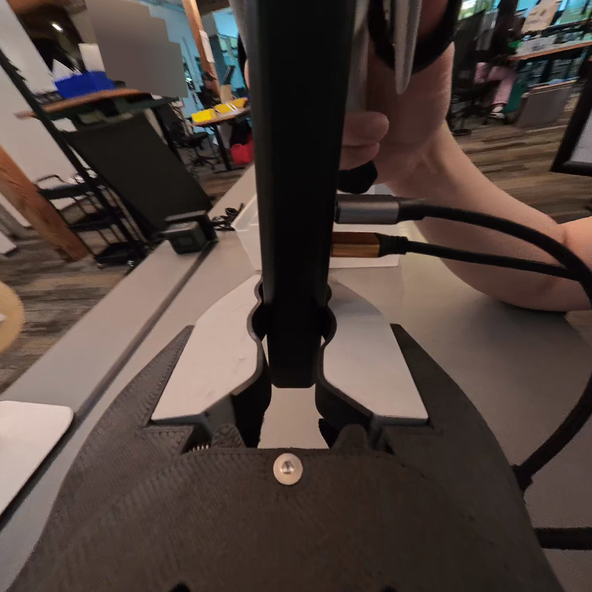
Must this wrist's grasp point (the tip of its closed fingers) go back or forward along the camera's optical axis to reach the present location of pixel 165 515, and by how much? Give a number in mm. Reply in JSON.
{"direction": "back", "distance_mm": 100}

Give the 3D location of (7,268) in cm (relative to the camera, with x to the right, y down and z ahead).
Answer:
(-313.6, -30.0, 270.3)

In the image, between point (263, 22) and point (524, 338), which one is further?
point (524, 338)

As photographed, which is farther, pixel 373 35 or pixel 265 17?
pixel 373 35

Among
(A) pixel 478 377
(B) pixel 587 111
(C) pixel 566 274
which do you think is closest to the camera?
(C) pixel 566 274

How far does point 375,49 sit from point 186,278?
48.9 centimetres

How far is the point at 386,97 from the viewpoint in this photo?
0.462 feet

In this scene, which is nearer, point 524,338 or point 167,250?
point 524,338

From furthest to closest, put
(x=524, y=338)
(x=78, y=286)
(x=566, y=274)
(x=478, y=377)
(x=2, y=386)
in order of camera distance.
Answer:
(x=78, y=286) → (x=2, y=386) → (x=524, y=338) → (x=478, y=377) → (x=566, y=274)

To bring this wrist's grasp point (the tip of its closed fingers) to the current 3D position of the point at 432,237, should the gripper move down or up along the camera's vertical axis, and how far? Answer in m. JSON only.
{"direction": "up", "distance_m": 0.053}

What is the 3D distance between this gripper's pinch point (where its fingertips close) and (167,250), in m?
0.611

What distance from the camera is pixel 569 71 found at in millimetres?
3135

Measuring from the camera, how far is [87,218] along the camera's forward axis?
6.742ft

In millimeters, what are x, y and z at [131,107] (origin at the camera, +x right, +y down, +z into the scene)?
(-1266, -1451, 1912)

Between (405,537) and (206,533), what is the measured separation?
0.110 ft

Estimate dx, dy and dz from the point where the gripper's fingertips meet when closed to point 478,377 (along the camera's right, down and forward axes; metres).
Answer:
(0.194, 0.096, 0.121)

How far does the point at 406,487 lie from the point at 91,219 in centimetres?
268.3

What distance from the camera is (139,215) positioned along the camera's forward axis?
77.6 centimetres

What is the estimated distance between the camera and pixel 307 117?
60 millimetres

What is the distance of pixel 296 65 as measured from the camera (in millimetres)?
54

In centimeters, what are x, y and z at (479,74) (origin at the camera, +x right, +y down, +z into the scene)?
(236.9, -285.5, 320.5)

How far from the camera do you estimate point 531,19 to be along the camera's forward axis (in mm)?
3227

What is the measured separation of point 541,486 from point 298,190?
289 millimetres

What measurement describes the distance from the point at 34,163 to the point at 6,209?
831mm

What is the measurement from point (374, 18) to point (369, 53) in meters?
0.017

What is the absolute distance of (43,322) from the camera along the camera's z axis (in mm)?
1792

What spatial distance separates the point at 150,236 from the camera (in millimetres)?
2424
